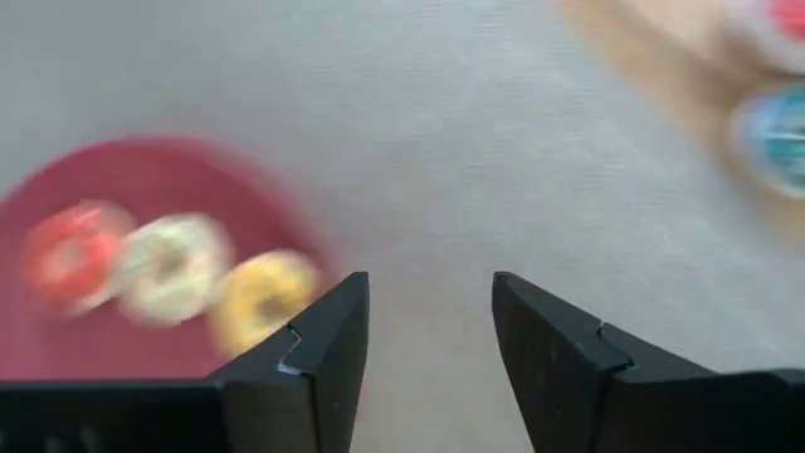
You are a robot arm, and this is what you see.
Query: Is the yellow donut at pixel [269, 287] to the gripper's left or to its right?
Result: Confirmed: left.
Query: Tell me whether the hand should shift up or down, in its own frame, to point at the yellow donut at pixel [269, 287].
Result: Go down.
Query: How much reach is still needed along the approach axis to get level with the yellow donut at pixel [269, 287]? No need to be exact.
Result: Still 6 centimeters.
